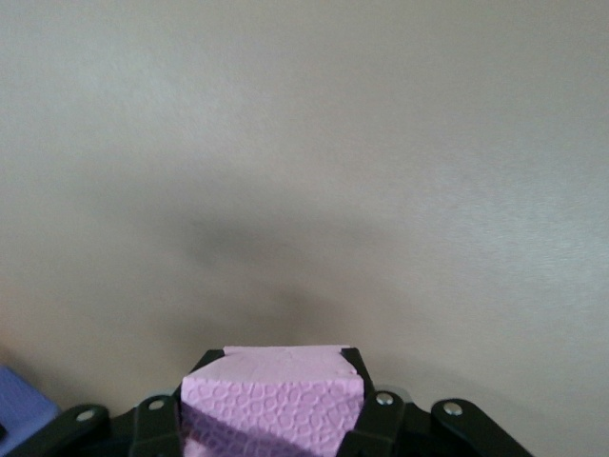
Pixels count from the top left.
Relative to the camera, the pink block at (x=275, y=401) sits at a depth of 0.107 m.
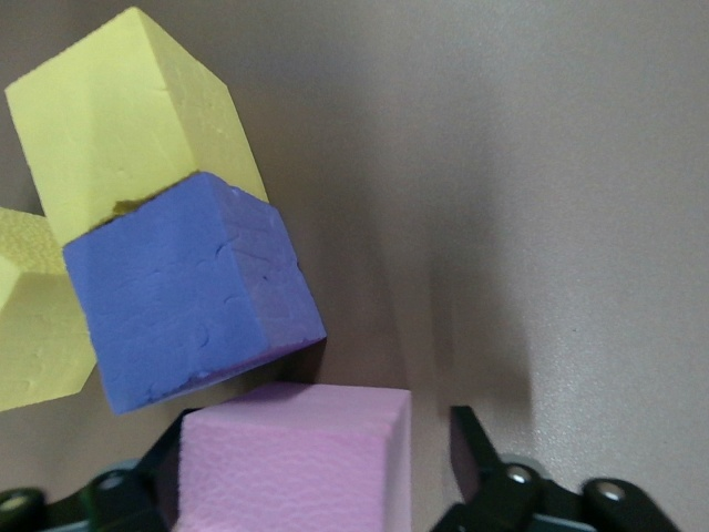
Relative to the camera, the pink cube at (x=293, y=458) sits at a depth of 0.115 m.
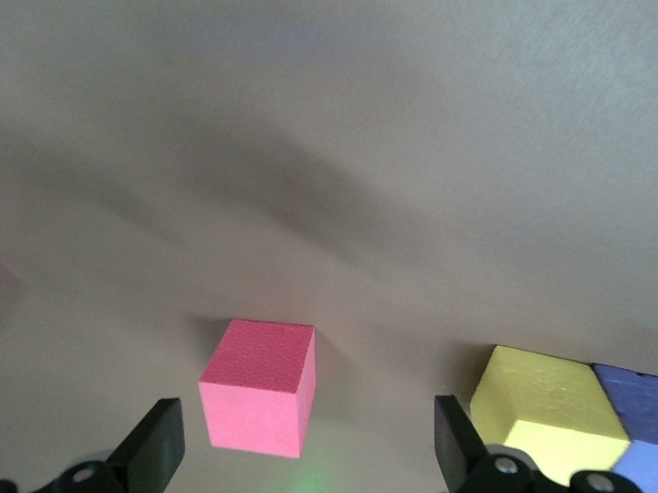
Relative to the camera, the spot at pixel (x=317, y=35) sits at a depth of 0.204 m.
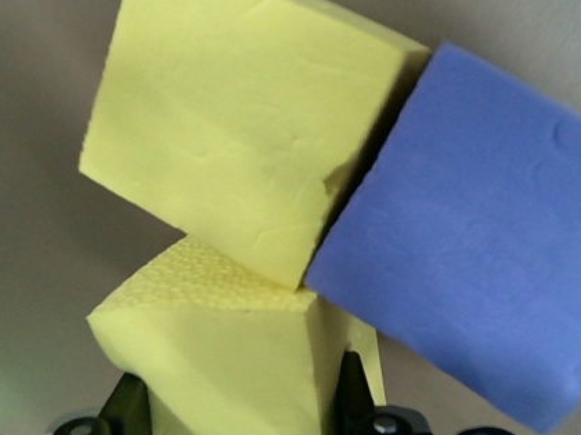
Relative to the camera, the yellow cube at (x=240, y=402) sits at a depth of 0.128 m.
